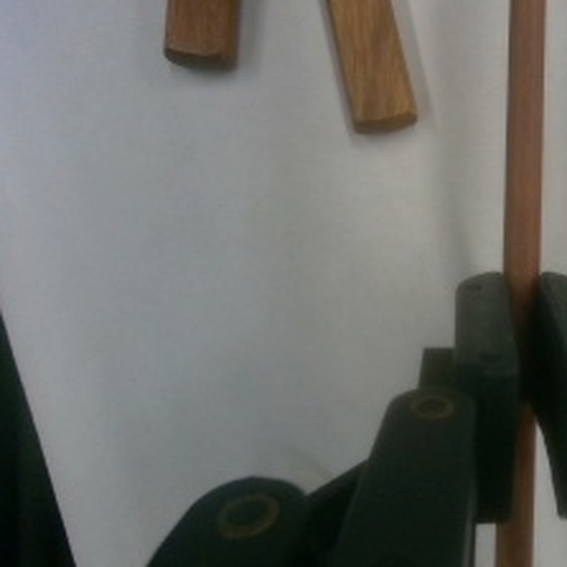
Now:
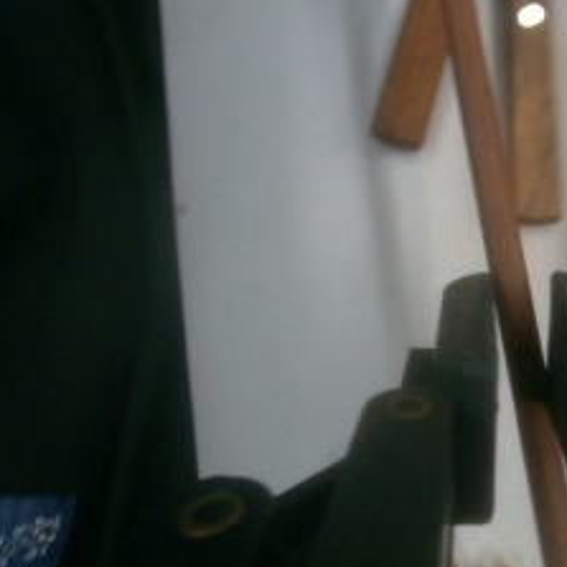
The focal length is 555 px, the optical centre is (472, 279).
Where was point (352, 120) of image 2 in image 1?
[150, 49]
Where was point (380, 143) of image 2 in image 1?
[185, 69]
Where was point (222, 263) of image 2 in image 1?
[32, 244]
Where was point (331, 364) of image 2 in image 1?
[181, 341]
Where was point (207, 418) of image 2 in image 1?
[50, 425]
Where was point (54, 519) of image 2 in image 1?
out of view
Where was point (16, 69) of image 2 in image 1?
out of view
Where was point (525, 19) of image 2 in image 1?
out of view
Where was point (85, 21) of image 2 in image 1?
out of view
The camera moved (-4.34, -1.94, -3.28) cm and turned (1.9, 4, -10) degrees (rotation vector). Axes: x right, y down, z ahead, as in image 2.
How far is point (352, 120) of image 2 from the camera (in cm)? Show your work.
In image 1: (150, 49)
Lens distortion: small
With the camera's turn undone = (150, 49) rotated by (-1.9, -4, 10) degrees = (147, 4)
Disparity in x = 147 − 352 = -205 px
Pixels from centre = 147 − 472 = -325 px
Depth = (focal length × move right − pixels from centre × move ahead) / disparity = (555 × (-4.34) − (-325) × (-3.28)) / (-205) = (-2408.7 − 1066) / (-205) = -3474.7 / (-205) = 16.9 cm
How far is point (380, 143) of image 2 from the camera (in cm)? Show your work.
In image 1: (185, 69)
Lens distortion: small
With the camera's turn undone = (185, 69) rotated by (-1.9, -4, 10) degrees = (180, 32)
Disparity in x = 180 − 380 = -200 px
Pixels from centre = 180 − 472 = -292 px
Depth = (focal length × move right − pixels from centre × move ahead) / disparity = (555 × (-4.34) − (-292) × (-3.28)) / (-200) = (-2408.7 − 957.76) / (-200) = -3366.46 / (-200) = 16.8 cm
